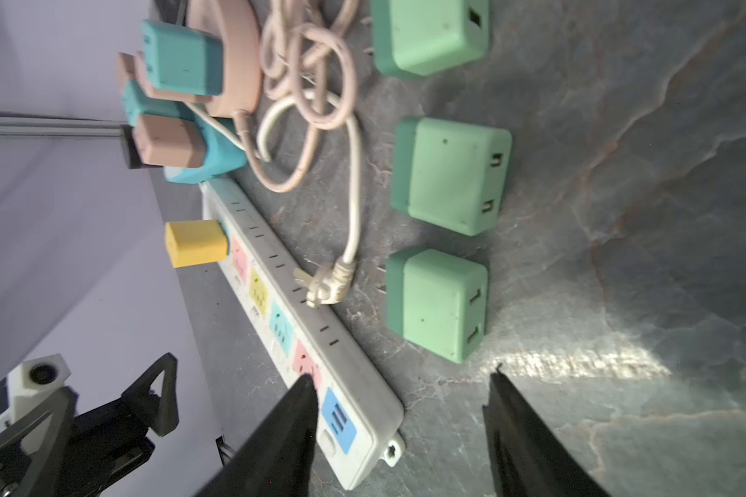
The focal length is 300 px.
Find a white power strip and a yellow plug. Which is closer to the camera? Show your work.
White power strip: at (309, 343), depth ~ 22.2 cm
Yellow plug: at (196, 240), depth ~ 27.5 cm
Compare the depths: 22.2 < 27.5
Closer: white power strip
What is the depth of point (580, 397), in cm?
12.5
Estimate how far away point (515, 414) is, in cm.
7.8
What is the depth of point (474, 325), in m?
0.14
